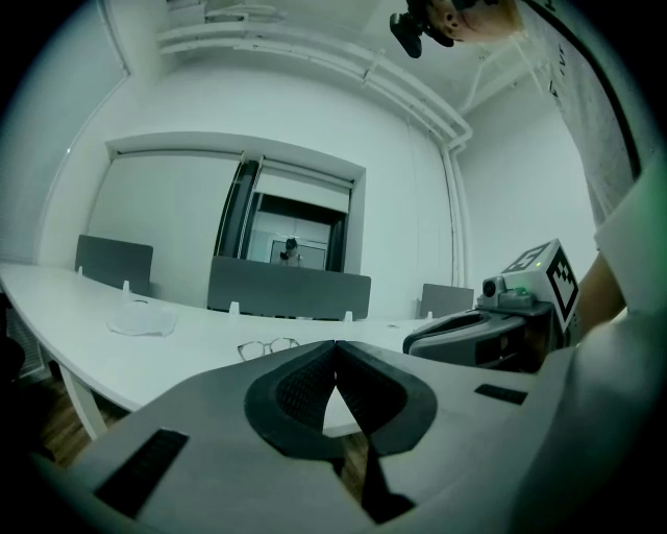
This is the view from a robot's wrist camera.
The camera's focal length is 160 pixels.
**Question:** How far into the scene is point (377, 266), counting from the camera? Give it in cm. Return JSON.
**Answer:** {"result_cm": 101.5}

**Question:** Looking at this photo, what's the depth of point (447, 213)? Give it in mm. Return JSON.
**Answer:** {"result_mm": 1431}

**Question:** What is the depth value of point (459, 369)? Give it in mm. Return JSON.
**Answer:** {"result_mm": 52}

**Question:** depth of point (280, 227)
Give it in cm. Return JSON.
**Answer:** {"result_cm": 136.9}

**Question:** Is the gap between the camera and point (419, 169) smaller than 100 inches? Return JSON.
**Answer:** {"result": true}

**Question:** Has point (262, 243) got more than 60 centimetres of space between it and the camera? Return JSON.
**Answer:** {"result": true}

